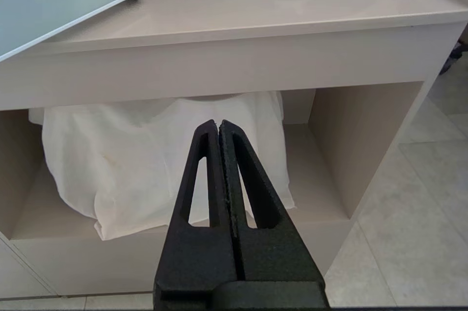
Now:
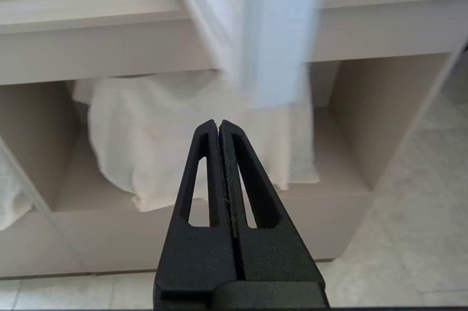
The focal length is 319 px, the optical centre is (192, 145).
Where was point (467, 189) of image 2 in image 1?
[458, 206]
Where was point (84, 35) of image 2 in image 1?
[8, 64]
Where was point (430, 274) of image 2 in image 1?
[417, 299]
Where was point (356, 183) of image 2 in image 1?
[333, 209]
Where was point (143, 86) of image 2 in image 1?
[97, 110]
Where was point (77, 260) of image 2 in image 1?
[44, 284]
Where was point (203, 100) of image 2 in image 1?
[164, 124]
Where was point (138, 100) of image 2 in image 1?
[93, 124]
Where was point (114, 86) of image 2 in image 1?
[65, 110]
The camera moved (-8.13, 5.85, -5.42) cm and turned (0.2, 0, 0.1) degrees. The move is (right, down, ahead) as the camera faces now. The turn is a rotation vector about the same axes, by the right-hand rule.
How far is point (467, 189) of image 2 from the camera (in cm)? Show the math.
In image 1: (458, 206)
Lens distortion: small
With the camera's turn undone = (458, 206) rotated by (-0.2, 0, -0.1) degrees = (458, 207)
Shift in y = 207 - 189 = 18 px
Pixels from centre = 207 - 145 = 62 px
Depth = (focal length * move down - pixels from centre * move ahead) / shift = (319 * 5.85 - 62 * (-5.42)) / 18 = (1866.15 - (-336.04)) / 18 = 2202.19 / 18 = 122.3 cm
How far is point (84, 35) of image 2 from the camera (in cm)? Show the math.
In image 1: (8, 64)
Lens distortion: small
With the camera's turn undone = (8, 64) rotated by (-0.2, 0, -0.1) degrees = (8, 66)
Shift in x = 8 - 84 = -76 px
Pixels from centre = 8 - 192 = -184 px
Depth = (focal length * move right - pixels from centre * move ahead) / shift = (319 * (-8.13) - (-184) * (-5.42)) / (-76) = (-2593.47 - 997.28) / (-76) = -3590.75 / (-76) = 47.2 cm
